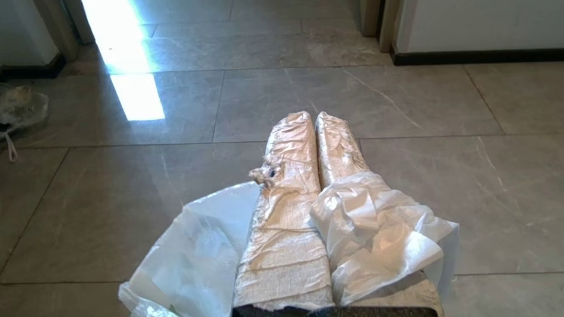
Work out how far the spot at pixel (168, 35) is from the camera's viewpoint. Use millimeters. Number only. 1536
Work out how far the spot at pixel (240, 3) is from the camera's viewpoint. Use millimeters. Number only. 1733
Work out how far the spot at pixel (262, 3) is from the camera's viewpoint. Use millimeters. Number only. 1723
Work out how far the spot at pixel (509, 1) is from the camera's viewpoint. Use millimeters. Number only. 1182
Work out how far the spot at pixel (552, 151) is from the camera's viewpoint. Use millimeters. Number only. 1027
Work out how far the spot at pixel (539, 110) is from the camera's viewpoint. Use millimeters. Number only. 1147
